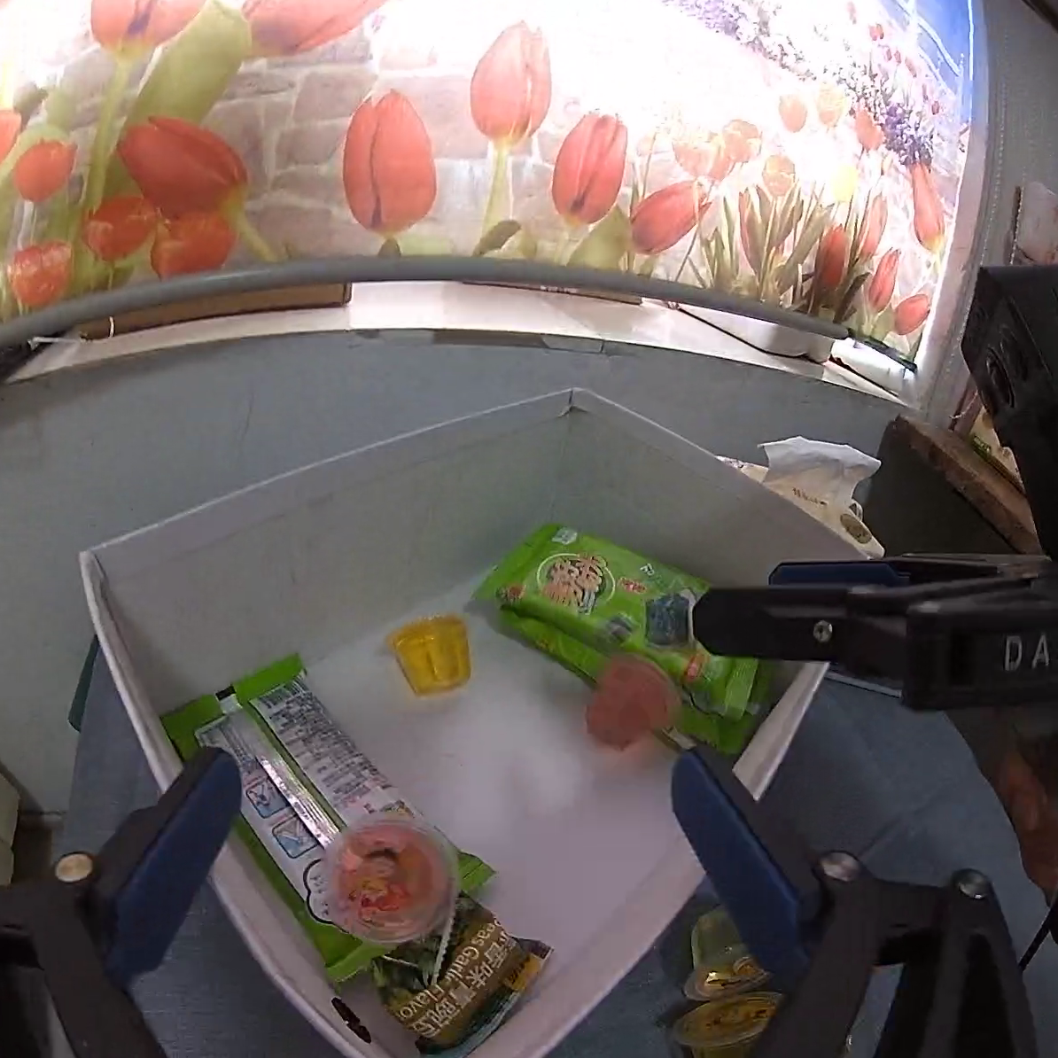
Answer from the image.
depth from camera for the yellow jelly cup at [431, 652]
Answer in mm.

273 mm

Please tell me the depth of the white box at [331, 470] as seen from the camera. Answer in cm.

22.5 cm

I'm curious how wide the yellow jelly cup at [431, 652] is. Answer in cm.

3.9 cm

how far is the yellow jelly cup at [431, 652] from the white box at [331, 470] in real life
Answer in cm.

10.3 cm

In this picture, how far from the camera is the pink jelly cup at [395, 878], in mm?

169 mm

